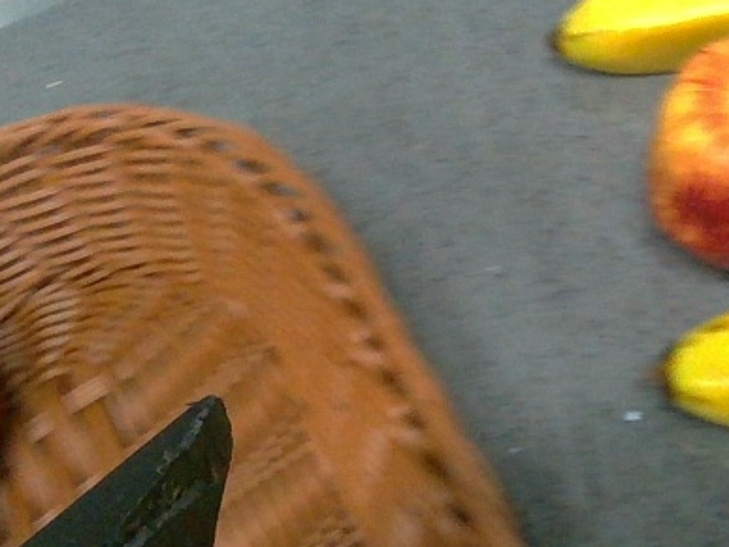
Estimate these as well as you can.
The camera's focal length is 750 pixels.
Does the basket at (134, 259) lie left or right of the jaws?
left
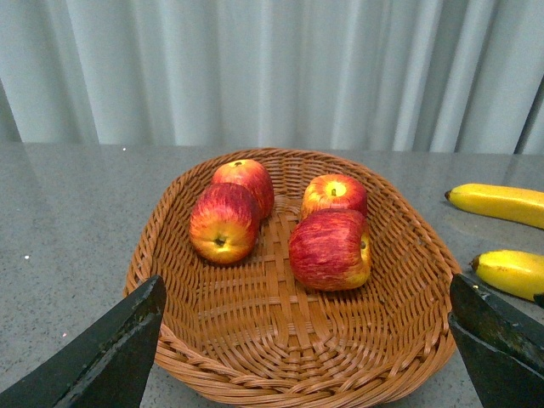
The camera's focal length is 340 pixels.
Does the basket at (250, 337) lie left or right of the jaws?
left
